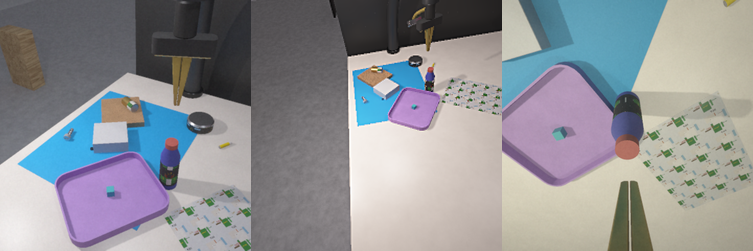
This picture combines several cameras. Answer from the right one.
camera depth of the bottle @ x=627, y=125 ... 22.9 cm
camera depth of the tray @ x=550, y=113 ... 34.7 cm
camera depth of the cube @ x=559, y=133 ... 34.8 cm
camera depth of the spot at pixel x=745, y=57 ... 29.6 cm
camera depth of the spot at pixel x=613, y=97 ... 33.3 cm
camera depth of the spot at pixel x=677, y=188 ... 46.0 cm
